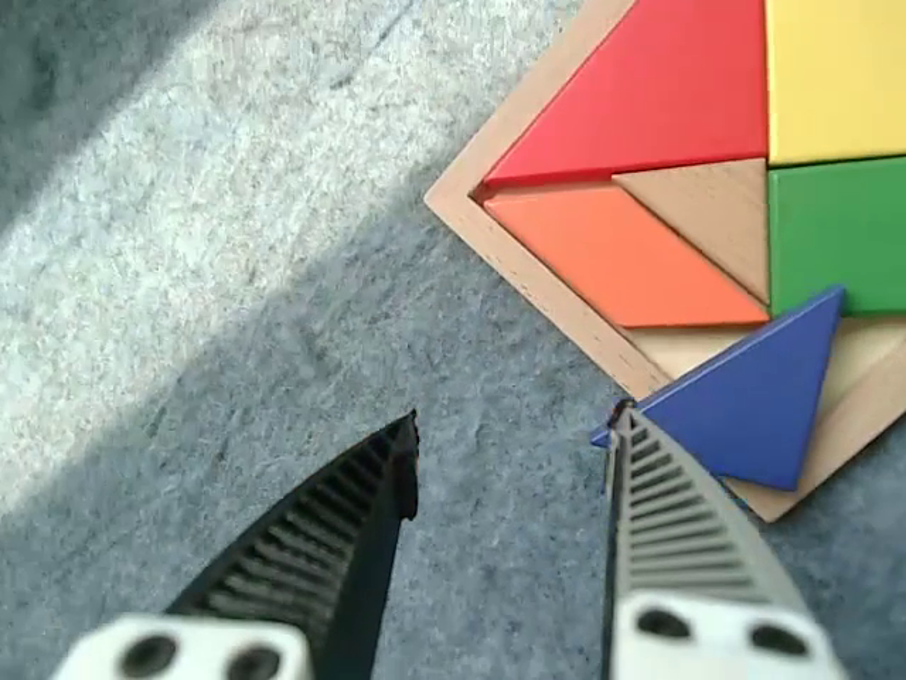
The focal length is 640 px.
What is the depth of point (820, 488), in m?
0.155
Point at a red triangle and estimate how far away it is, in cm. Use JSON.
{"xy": [651, 85], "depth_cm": 15.5}
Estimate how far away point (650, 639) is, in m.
0.072
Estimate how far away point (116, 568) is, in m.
0.219
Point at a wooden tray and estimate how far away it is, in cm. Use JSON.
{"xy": [456, 196], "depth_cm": 17.0}
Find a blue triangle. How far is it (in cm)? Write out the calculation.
Location: (750, 398)
Edges: (737, 343), (805, 454)
Apparent size = √((805 - 737)² + (454 - 343)²) = 130 px
True size ≈ 2.9 cm
Depth = focal length × true size / apparent size = 640 × 2.9 / 130 = 14.3 cm
